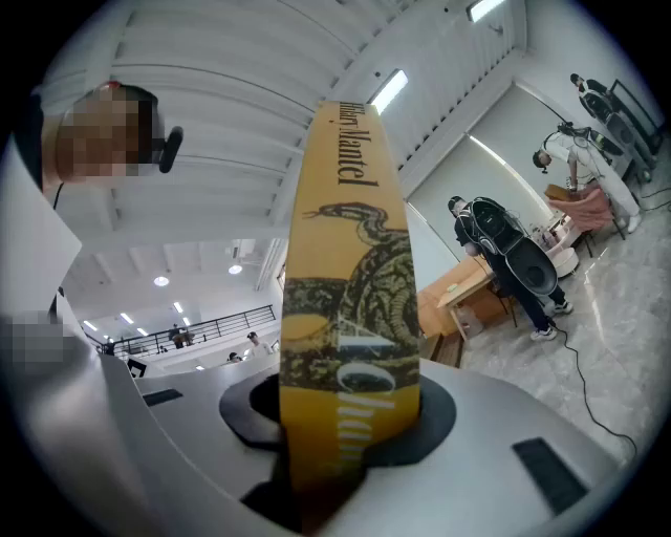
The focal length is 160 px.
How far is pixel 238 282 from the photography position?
5.891m

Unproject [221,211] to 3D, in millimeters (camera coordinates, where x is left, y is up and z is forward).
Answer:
(1403, 697, 1586)

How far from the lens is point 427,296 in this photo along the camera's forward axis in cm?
262.4

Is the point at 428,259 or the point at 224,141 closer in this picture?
the point at 224,141

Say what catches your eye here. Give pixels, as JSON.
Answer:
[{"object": "orange book", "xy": [351, 262]}]

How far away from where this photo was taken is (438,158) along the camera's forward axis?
7.197ft

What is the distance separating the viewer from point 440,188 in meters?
2.379

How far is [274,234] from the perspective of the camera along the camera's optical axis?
203.6 centimetres

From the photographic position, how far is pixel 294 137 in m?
1.369

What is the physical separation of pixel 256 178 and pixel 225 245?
3884 mm

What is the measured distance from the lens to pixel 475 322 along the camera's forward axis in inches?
73.47

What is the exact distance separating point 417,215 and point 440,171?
0.944 metres

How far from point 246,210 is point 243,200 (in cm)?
14.9

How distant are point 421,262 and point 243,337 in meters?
5.880

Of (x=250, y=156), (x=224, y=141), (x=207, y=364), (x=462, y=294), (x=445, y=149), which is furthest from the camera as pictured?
(x=207, y=364)

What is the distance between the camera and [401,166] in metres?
2.559

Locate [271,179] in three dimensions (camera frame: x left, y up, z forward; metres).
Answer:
(0.802, 1.065, 1.653)

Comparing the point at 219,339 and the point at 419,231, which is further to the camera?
the point at 219,339
